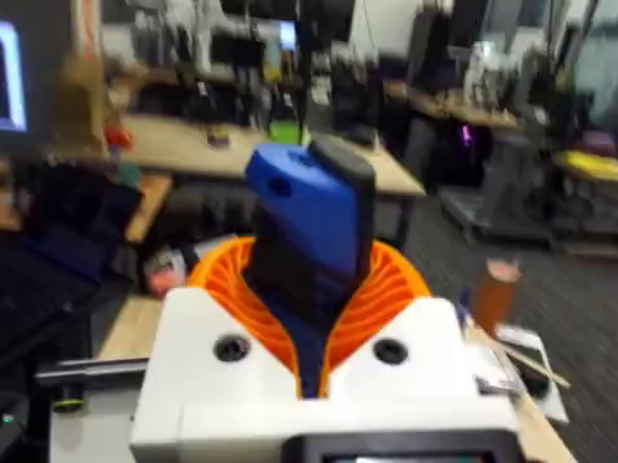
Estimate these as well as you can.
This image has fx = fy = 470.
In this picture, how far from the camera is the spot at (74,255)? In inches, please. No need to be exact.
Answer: 40 in
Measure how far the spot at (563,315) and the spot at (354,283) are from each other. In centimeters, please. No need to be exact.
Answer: 307 cm
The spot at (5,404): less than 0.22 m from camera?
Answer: no
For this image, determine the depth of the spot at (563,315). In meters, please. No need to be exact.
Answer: 2.79 m
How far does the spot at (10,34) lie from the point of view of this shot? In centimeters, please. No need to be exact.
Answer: 163 cm
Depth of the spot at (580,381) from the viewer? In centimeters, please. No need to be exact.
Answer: 225 cm
